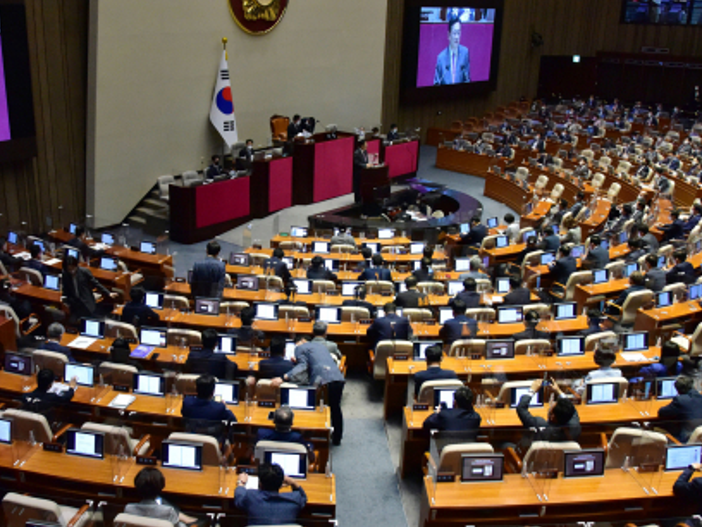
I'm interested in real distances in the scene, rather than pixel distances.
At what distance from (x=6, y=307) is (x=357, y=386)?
14.6ft

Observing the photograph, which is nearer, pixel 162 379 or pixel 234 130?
pixel 162 379

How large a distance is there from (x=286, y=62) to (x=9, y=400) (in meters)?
13.4

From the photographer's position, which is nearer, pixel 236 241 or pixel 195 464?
pixel 195 464

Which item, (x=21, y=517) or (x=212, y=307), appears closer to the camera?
(x=21, y=517)

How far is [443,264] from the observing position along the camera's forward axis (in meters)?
12.1

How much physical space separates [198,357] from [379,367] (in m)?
2.17

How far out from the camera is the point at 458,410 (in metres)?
6.37

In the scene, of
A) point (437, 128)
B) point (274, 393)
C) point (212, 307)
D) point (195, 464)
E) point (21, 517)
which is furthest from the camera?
point (437, 128)

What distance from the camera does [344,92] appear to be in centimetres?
2061

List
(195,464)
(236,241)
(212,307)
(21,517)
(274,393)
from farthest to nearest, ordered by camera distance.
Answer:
(236,241) → (212,307) → (274,393) → (195,464) → (21,517)

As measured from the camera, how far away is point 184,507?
560cm

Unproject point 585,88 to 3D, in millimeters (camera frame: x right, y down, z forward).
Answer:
(9101, -6789, 30182)

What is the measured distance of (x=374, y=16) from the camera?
20718mm

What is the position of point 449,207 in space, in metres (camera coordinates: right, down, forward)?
(2.39, -1.35, 18.54)

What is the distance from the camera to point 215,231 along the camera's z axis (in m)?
15.5

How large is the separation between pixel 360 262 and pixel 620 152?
39.4 ft

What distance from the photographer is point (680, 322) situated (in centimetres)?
984

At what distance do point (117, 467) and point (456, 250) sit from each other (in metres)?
9.72

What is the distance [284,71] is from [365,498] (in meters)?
14.0

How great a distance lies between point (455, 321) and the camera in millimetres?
8553

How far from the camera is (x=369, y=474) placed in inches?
278

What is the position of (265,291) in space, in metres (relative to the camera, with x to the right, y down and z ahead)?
(-1.18, 0.39, 10.33)
